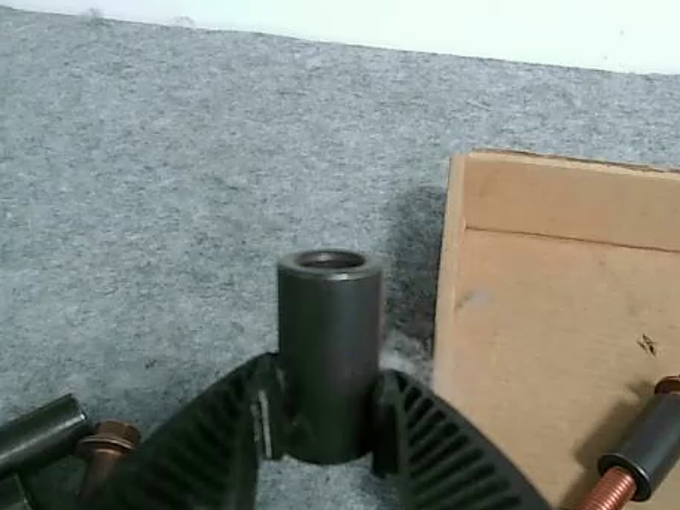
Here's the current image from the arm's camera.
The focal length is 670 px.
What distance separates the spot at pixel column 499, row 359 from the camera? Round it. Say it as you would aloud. Ten inches
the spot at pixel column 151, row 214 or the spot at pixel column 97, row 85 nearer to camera The spot at pixel column 151, row 214
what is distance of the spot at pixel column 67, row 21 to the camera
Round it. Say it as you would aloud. Eighteen inches
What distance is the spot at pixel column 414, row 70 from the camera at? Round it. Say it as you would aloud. Seventeen inches
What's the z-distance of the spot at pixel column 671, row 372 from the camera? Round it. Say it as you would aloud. Ten inches
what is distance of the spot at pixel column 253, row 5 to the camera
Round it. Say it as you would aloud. Seventeen inches
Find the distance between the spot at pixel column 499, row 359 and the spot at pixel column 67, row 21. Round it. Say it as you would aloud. Fifteen inches
